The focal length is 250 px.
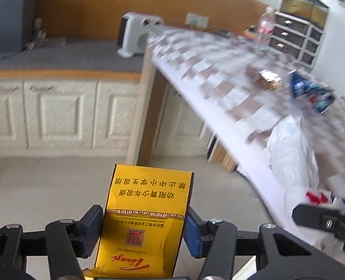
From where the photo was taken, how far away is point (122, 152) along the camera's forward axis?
4.366 feet

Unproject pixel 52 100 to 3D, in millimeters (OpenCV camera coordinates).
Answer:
(-547, -193, 1022)

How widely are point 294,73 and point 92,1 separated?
134.5 cm

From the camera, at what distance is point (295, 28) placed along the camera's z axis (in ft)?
4.44

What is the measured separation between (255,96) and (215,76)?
10.9 centimetres

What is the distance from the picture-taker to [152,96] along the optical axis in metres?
1.07

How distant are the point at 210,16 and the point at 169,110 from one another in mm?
878

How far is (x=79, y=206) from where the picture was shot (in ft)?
3.24

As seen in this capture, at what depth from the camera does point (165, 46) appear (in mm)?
681

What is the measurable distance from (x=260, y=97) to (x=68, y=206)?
909 millimetres

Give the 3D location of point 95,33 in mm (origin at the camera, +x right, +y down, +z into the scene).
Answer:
(-478, -695, 1422)

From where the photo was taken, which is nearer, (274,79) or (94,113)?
(274,79)

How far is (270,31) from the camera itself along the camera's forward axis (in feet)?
2.95

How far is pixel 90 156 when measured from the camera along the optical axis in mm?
1281

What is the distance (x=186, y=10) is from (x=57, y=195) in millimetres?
1424

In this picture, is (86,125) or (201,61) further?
(86,125)

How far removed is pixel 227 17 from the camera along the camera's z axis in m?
1.66

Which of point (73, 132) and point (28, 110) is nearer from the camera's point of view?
point (28, 110)

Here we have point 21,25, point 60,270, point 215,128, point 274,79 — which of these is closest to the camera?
point 60,270

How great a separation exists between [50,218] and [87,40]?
1.06 m

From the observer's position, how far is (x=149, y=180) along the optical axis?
14.2 centimetres

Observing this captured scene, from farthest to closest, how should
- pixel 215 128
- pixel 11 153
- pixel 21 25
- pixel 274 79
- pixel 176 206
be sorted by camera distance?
1. pixel 11 153
2. pixel 21 25
3. pixel 215 128
4. pixel 274 79
5. pixel 176 206

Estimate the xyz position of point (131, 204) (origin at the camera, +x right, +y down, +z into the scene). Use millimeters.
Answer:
(-22, 36, 132)
